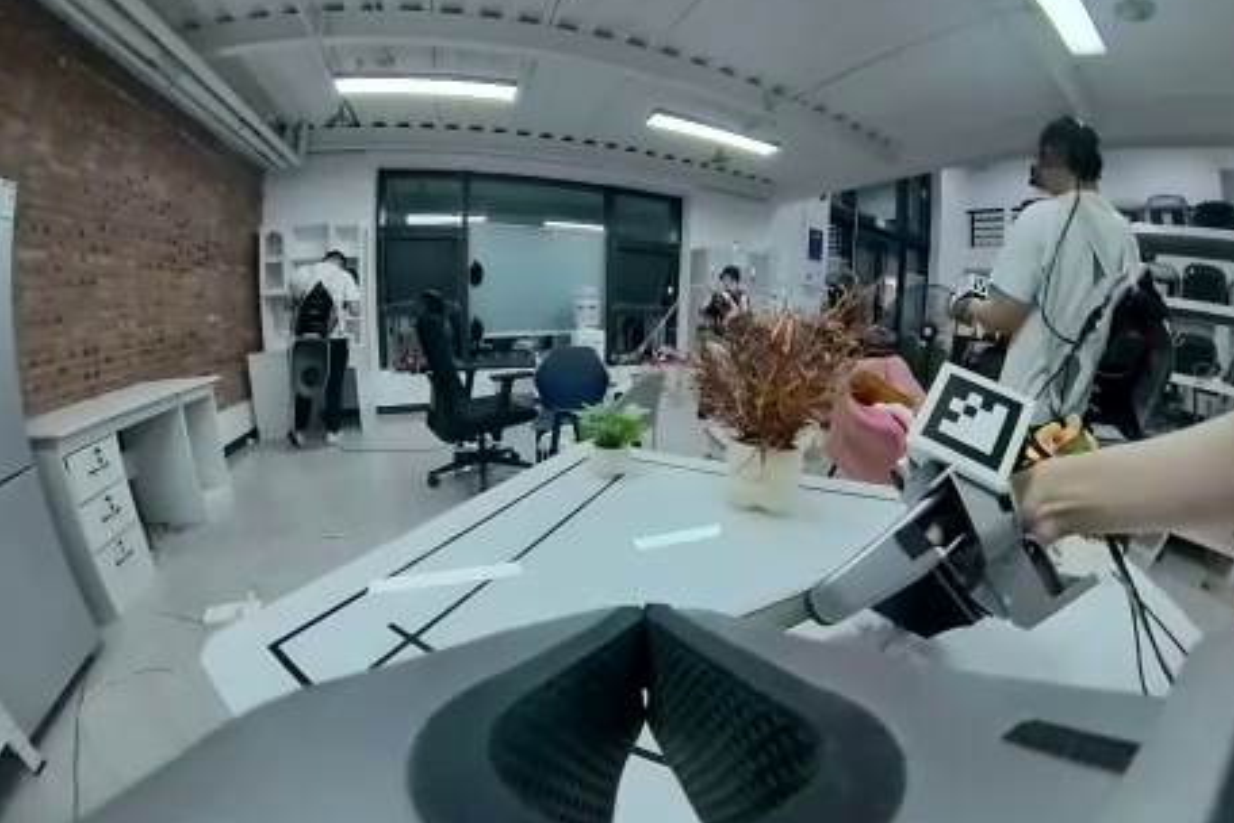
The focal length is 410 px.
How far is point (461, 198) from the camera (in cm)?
389.4
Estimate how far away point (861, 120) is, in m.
2.883
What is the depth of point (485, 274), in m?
4.214
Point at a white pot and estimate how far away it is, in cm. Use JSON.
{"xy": [761, 480], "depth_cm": 44.8}
